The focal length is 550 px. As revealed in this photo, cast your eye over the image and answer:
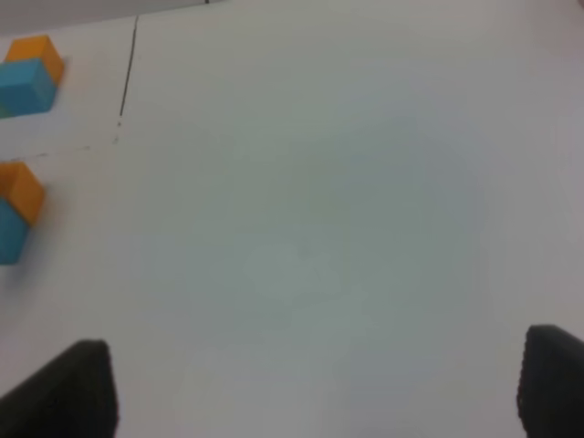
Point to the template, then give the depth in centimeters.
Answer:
(26, 76), 49.0 centimeters

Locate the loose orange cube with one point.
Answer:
(19, 190)

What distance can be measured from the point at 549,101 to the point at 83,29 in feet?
1.571

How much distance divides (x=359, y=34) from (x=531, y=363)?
1.564ft

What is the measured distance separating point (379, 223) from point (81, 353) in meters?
0.312

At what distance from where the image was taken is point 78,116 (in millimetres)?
515

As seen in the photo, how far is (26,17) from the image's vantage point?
59.4 centimetres

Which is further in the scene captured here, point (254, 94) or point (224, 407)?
point (254, 94)

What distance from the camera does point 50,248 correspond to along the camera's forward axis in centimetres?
42.3

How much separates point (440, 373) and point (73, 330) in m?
0.241

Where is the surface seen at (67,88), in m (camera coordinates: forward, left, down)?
(0.543, 0.218, -0.131)

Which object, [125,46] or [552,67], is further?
[125,46]

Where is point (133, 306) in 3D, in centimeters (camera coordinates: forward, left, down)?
(38.2, 10.8, 5.8)

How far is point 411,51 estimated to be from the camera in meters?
0.514

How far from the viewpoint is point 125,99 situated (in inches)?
20.60

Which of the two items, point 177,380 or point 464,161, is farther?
point 464,161

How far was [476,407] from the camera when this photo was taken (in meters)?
0.311

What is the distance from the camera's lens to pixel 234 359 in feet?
1.139

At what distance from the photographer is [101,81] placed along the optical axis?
1.786 ft
